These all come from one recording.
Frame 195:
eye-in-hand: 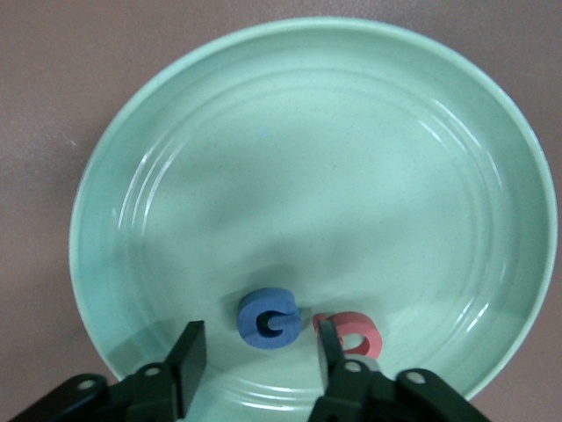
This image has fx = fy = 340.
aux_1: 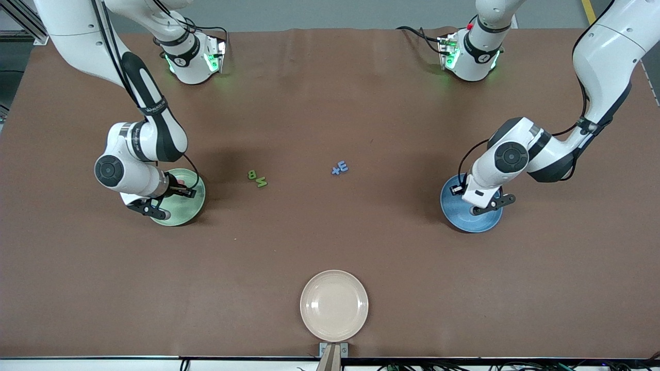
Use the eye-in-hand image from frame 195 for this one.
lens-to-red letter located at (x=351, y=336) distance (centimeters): 17
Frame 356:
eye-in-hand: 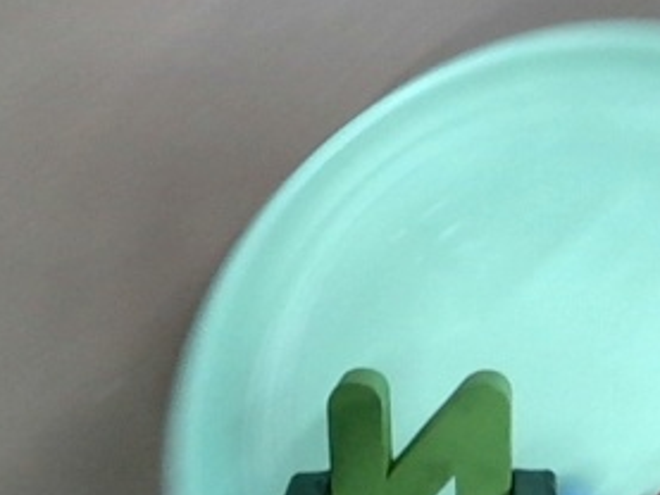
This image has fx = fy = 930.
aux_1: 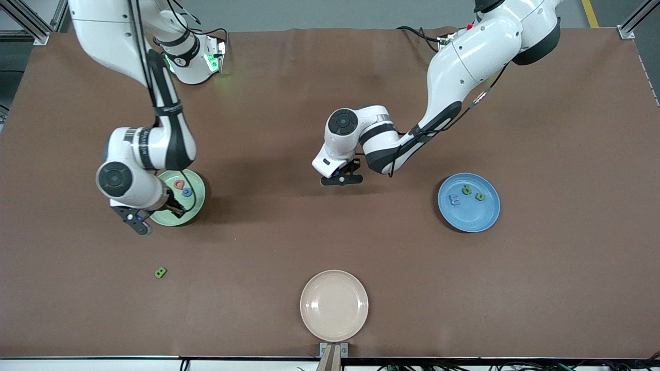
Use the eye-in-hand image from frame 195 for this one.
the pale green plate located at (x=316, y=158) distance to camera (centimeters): 15
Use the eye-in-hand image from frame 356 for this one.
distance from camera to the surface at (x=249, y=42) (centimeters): 22
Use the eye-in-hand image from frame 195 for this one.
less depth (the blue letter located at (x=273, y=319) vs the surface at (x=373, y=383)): surface at (x=373, y=383)
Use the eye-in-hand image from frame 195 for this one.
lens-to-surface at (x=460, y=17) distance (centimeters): 13
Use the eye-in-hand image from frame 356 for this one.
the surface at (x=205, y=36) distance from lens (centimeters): 22
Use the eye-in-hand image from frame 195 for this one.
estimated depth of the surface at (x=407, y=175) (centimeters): 15
